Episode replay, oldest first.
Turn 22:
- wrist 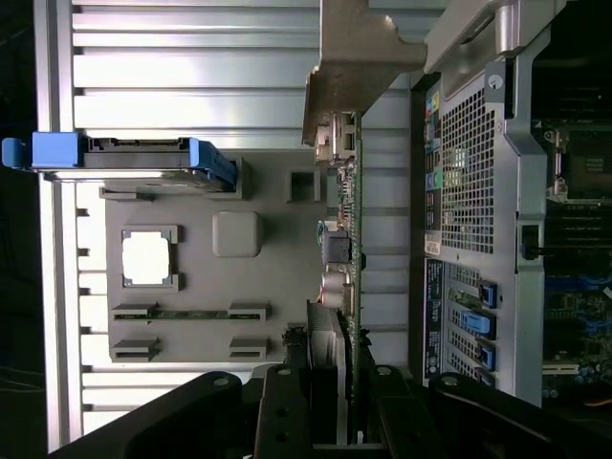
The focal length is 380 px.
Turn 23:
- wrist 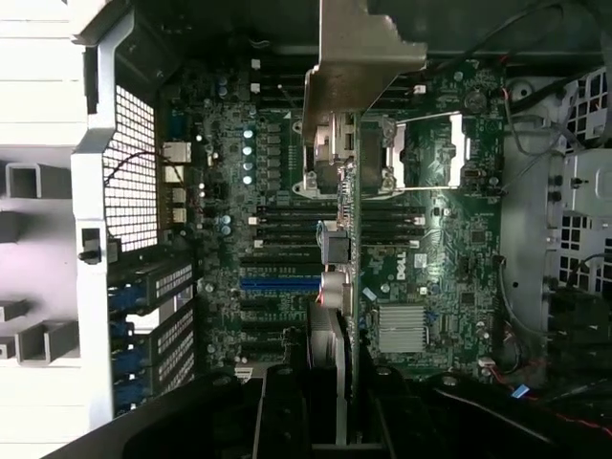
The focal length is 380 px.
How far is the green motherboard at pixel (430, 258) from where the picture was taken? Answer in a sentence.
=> It's about 13.8 inches away.
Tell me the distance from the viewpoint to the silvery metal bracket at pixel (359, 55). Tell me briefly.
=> Depth: 3.3 inches.
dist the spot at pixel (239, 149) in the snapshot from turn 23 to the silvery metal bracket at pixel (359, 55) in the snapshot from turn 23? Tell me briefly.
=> About 10.8 inches.
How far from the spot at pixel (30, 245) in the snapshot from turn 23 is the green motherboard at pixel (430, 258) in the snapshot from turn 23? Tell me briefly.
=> About 15.2 inches apart.
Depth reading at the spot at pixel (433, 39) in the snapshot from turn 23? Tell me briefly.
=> Approximately 12.1 inches.
